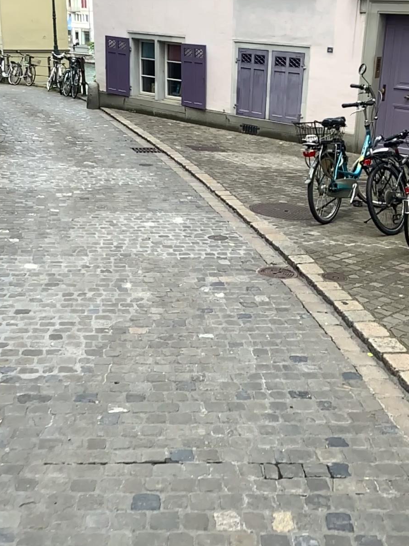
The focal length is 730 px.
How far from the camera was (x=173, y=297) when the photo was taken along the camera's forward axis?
15.4ft

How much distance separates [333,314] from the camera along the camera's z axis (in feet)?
14.8

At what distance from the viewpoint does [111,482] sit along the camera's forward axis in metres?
2.65

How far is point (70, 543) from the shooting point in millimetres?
2310

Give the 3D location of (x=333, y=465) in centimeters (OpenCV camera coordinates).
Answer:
(51, 76, 285)

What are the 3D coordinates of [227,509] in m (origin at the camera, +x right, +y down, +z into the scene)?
(0.08, 0.82, 2.52)

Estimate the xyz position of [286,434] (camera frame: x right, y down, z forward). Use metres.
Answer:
(0.35, 0.69, 3.07)

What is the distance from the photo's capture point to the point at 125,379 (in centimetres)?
351

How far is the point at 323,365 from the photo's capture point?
3791 mm

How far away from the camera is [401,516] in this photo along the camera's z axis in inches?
99.7

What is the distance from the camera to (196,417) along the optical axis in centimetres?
318

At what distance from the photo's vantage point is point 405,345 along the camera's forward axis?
13.1ft
